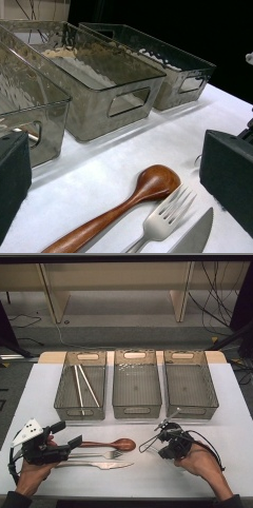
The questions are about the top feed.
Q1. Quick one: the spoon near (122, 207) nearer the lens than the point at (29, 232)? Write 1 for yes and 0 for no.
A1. 0

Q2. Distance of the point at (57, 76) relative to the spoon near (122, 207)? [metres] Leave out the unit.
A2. 0.167

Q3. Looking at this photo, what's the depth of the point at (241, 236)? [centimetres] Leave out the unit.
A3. 24.2

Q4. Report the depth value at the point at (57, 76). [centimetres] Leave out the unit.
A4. 26.9

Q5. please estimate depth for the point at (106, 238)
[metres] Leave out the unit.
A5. 0.192

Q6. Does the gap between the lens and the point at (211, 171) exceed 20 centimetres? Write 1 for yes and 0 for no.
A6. 0

